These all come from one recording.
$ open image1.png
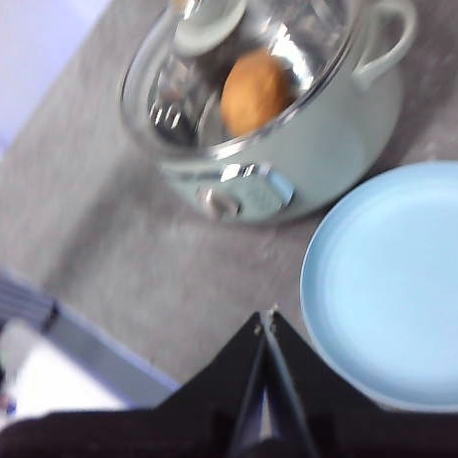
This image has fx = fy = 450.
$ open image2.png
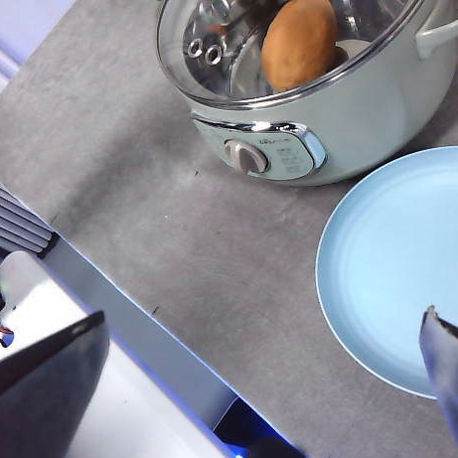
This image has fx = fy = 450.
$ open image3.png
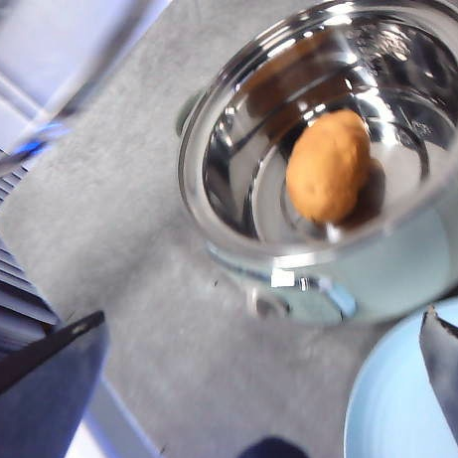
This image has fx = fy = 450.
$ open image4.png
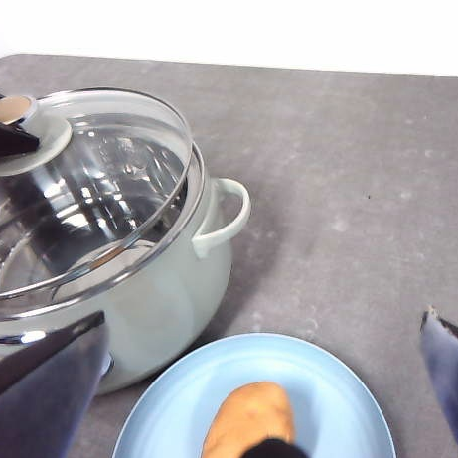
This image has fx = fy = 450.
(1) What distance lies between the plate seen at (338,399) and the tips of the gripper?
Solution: The plate seen at (338,399) is 25.2 cm away.
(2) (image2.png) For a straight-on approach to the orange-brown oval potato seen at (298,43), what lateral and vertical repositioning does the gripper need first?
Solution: That's 2.8 cm right and 8.8 cm up.
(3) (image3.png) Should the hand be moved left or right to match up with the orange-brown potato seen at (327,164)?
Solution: Easy: right.
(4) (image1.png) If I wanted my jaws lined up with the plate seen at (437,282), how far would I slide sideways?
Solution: 13.7 cm right.
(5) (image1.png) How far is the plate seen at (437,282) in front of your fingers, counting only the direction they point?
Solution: About 20.5 cm.
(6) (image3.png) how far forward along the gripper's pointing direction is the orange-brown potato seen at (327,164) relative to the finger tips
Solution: 22.5 cm forward.
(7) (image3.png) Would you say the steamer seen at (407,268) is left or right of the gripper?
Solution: Going by the photo, right.
